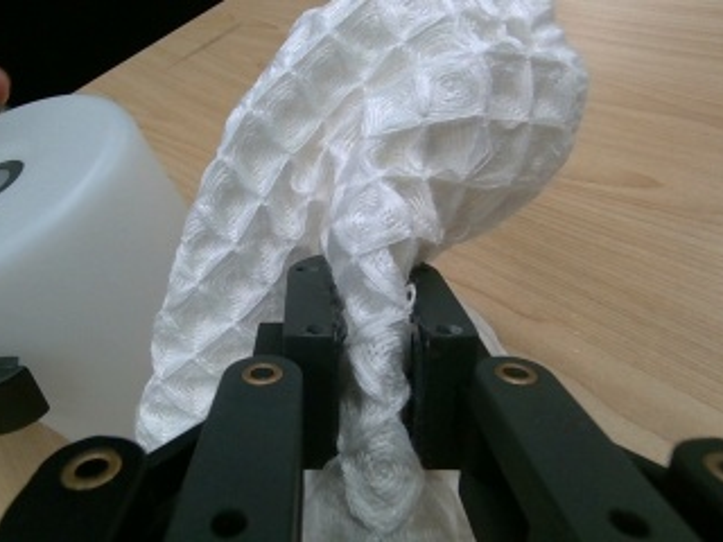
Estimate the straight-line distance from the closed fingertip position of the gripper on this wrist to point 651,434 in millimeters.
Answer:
119

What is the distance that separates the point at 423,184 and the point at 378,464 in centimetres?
4.7

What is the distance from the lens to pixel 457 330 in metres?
0.076

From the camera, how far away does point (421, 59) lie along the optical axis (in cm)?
9.1

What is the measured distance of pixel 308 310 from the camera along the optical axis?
0.263 ft

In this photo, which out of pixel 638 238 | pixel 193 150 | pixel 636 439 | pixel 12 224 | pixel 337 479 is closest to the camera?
pixel 337 479

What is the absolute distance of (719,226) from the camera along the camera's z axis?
8.46 inches

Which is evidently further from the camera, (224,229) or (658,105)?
(658,105)

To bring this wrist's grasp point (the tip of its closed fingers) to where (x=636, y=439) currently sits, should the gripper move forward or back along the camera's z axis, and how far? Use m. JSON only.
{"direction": "forward", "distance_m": 0.054}

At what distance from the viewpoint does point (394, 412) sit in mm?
78

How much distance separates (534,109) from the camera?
0.298 ft

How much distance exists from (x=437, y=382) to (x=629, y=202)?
0.646 ft

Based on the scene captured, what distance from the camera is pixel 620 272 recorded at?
0.210 m

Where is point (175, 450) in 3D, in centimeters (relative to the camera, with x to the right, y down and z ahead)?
(-2.4, 2.4, 6.2)

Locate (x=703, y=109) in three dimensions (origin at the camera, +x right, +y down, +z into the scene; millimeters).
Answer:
(172, -82, 263)

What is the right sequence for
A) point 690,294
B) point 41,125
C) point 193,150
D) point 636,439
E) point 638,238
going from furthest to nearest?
point 193,150, point 638,238, point 690,294, point 636,439, point 41,125

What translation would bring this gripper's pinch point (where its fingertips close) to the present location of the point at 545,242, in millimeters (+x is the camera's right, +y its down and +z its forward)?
(82, -19, 114)

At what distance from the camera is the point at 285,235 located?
0.313ft

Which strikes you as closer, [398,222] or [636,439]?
[398,222]

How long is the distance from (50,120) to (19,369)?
0.073 meters

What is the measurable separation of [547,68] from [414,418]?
0.216 ft

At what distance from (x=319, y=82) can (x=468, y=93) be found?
2.8 centimetres

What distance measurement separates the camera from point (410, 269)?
0.296 feet

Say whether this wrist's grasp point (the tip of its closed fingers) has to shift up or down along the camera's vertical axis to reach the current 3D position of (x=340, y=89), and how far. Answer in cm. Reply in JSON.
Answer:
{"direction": "up", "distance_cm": 4.1}

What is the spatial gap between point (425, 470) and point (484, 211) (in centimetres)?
4.9

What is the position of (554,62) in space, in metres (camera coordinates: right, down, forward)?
(0.034, -0.037, 0.091)

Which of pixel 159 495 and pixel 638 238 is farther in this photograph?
pixel 638 238
